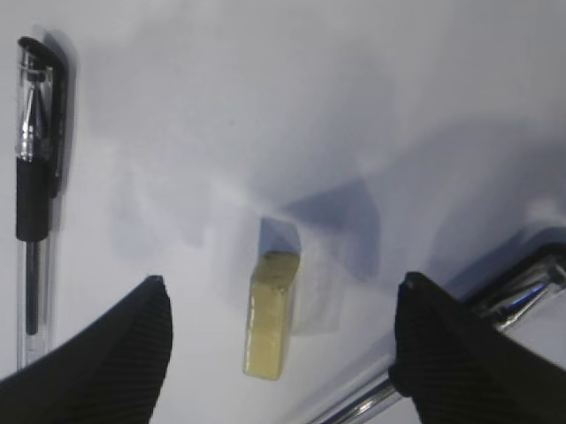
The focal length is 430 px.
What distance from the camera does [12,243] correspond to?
0.170m

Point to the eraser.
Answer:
[268, 322]

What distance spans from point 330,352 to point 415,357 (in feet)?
0.162

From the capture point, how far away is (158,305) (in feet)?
0.352

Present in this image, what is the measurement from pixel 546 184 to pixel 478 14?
0.157 feet

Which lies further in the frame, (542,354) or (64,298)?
(64,298)

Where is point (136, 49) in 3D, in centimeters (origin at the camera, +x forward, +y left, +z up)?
(13.4, 4.5, 4.5)

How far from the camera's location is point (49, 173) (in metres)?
0.149

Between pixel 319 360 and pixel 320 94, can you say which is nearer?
pixel 320 94

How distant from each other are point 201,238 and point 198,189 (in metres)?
0.018

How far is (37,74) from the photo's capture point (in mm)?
136

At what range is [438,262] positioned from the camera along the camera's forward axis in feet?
0.428

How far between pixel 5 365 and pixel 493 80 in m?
0.221

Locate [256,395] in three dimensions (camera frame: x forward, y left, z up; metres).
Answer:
(0.163, 0.011, -0.075)

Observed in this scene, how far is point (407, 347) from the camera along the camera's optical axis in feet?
0.362

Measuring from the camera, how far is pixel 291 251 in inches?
5.56

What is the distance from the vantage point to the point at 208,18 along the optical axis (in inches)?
4.94

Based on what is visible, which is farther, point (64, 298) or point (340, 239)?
point (64, 298)
